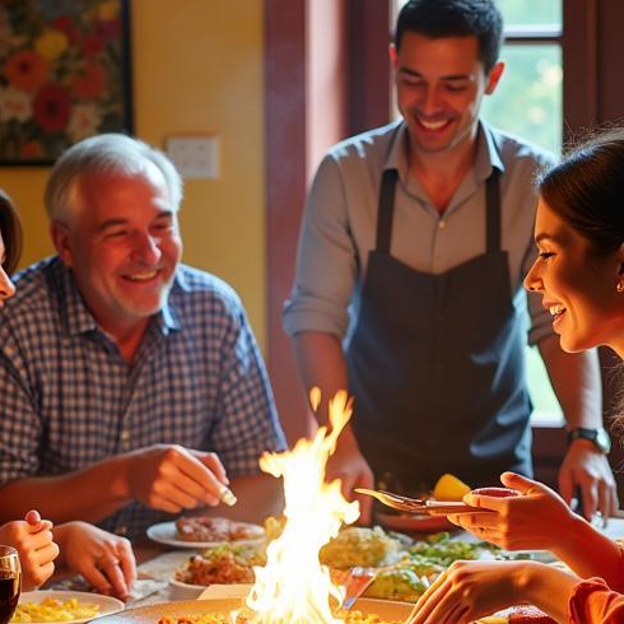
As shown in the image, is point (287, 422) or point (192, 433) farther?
point (287, 422)

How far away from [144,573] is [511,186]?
1.38 m

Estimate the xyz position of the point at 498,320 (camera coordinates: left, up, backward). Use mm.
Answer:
(-383, -16, -3803)

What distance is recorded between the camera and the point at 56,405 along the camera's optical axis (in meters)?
3.29

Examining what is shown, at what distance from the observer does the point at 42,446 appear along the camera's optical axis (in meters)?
3.32

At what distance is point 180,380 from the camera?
11.1ft

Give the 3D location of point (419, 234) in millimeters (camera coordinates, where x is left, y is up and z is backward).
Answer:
(-224, 161, -3833)

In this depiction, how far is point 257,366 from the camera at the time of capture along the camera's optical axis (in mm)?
3486

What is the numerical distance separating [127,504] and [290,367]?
1418 millimetres

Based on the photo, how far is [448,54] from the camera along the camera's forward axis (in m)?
3.57

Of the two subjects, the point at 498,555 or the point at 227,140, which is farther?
the point at 227,140

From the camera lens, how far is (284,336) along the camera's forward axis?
467cm

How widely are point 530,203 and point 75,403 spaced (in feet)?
3.47

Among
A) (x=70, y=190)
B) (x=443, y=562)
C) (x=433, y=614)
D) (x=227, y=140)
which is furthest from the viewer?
(x=227, y=140)

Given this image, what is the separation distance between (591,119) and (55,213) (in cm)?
192

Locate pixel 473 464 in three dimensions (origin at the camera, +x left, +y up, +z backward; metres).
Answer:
(-0.33, -0.31, -3.84)

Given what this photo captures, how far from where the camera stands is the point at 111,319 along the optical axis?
11.0 feet

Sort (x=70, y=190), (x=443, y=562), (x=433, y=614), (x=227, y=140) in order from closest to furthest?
(x=433, y=614)
(x=443, y=562)
(x=70, y=190)
(x=227, y=140)

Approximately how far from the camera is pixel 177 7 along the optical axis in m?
4.69

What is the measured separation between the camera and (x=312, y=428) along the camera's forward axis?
446 centimetres

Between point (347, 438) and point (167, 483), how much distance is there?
63 cm

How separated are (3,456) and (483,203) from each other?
3.86ft
